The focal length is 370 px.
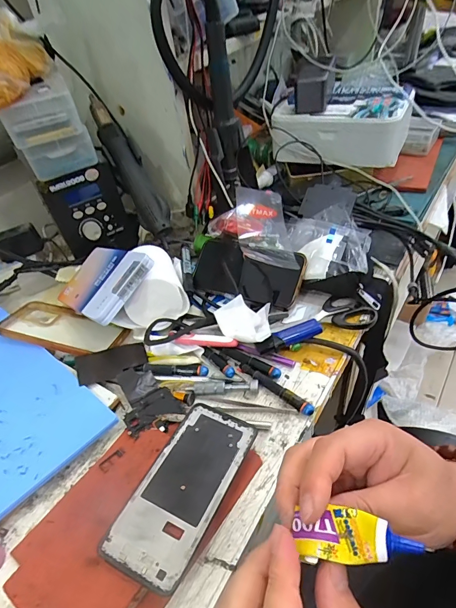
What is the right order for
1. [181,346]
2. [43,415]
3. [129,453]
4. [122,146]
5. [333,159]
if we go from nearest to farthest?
[129,453], [43,415], [181,346], [122,146], [333,159]

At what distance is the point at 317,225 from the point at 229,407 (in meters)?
0.303

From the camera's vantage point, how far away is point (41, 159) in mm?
544

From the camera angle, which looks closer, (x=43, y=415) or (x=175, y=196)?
(x=43, y=415)

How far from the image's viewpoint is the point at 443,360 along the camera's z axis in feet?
4.361

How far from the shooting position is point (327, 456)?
206mm

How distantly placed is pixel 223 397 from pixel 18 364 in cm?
27.4

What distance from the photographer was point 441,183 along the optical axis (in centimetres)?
73.3

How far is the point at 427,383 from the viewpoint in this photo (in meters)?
1.287

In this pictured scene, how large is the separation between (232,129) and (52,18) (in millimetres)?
287

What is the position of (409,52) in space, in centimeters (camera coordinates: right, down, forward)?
(62.7, -84.8, 141.6)

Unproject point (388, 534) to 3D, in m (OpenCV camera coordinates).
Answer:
(0.082, 0.118, 0.173)

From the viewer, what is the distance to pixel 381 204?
654 mm

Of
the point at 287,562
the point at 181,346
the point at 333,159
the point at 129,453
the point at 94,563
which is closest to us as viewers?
the point at 287,562

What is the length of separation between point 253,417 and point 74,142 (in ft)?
1.459

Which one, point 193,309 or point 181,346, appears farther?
point 193,309

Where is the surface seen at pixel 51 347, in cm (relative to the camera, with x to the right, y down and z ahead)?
(-23.5, 6.1, 49.5)

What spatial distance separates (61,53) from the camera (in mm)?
687

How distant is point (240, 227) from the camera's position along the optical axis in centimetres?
55.6

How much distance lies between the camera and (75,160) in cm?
56.8

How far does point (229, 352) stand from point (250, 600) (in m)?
0.312

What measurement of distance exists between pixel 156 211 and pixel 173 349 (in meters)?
0.242
